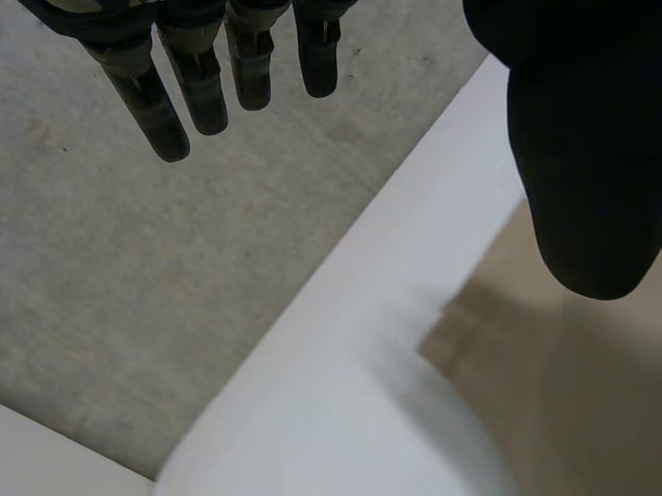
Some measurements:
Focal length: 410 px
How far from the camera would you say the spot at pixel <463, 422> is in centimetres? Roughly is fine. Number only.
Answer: 23
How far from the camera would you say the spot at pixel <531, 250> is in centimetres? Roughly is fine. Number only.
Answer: 27
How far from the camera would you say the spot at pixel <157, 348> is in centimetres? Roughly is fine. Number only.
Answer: 60
